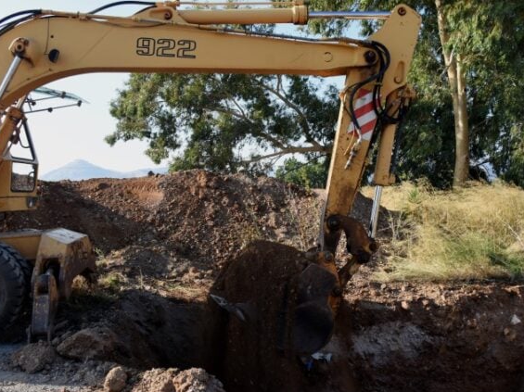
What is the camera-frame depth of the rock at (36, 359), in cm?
523.4
